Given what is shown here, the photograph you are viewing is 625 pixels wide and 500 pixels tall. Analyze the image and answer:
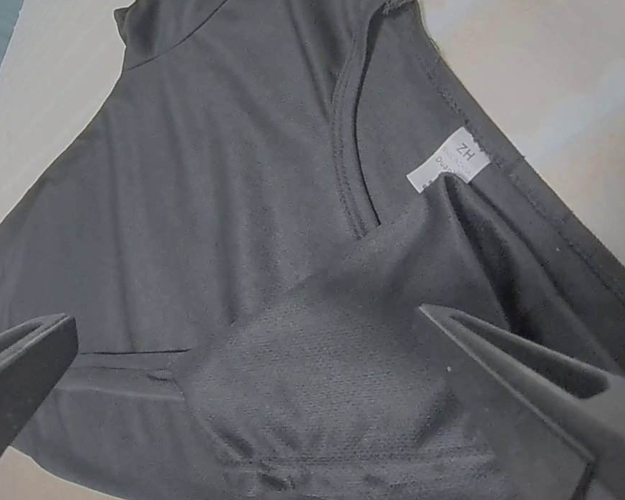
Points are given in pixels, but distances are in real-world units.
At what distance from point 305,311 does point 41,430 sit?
1.046ft

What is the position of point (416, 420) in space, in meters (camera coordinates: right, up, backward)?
(0.040, -0.065, -0.142)

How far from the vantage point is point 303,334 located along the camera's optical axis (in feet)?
0.543

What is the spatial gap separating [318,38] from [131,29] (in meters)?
0.218

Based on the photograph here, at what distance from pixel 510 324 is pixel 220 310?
140 mm

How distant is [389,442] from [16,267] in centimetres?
45.8

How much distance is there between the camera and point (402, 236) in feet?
0.491

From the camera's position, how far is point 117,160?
0.283 m

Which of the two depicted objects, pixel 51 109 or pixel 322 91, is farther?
pixel 51 109

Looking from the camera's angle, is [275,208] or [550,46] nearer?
[550,46]

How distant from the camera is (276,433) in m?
0.167

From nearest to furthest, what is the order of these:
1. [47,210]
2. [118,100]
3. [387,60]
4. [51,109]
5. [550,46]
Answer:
1. [550,46]
2. [387,60]
3. [118,100]
4. [47,210]
5. [51,109]

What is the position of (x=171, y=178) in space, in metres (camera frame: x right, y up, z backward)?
(-0.098, 0.047, -0.244)

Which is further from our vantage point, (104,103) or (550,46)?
(104,103)

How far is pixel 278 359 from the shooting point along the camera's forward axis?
17.0cm

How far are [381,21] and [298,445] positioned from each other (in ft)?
0.673

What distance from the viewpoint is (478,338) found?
84 mm

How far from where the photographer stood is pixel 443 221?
144mm

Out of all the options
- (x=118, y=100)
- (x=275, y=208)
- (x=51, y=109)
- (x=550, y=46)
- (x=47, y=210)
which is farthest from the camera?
(x=51, y=109)

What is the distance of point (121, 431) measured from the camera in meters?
0.237

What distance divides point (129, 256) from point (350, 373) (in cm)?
18.5

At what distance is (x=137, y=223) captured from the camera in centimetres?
25.7

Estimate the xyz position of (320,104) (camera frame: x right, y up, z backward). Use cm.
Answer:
(0.6, 7.6, -18.7)
